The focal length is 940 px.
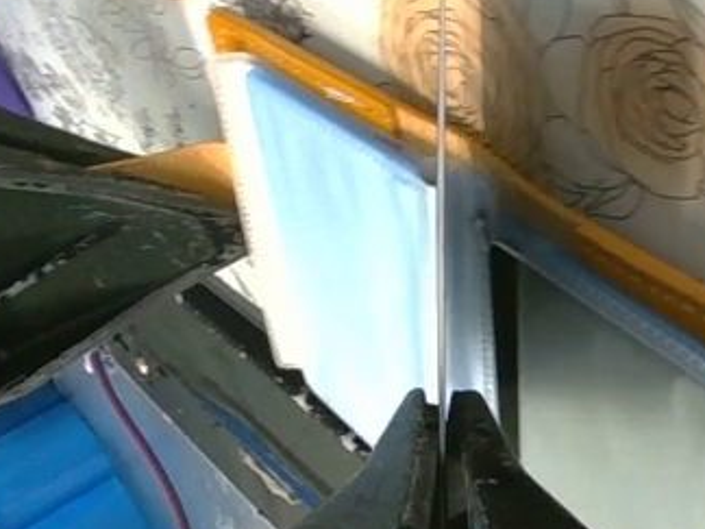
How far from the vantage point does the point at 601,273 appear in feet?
0.450

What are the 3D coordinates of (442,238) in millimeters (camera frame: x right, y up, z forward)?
(15, 4, 153)

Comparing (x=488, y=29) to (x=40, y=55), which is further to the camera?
(x=40, y=55)

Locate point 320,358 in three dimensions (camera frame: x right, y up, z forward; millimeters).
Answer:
(-6, -21, 211)

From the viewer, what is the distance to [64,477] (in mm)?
810

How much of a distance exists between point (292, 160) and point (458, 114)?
4.0cm

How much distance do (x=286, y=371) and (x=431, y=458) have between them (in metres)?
0.199

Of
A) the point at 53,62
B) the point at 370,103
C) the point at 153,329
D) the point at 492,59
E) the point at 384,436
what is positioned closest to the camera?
the point at 384,436

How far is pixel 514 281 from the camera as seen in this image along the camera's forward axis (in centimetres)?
15.0

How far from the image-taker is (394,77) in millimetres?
169

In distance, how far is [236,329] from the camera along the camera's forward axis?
0.332 meters

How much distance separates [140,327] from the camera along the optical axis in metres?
0.451

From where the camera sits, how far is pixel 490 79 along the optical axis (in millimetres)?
147

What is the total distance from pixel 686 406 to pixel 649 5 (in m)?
0.056

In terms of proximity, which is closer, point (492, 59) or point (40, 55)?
point (492, 59)

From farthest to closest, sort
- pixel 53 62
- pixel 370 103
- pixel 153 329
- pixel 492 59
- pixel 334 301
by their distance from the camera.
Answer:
pixel 153 329, pixel 53 62, pixel 334 301, pixel 370 103, pixel 492 59

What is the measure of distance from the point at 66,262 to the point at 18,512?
0.621 metres

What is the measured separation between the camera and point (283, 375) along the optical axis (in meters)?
0.313

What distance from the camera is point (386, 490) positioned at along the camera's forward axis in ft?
0.328

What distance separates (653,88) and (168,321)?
31.2 cm

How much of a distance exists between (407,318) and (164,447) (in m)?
0.424

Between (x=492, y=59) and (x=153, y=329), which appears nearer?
(x=492, y=59)

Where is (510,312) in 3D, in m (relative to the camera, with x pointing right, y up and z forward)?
(0.026, -0.008, 0.154)
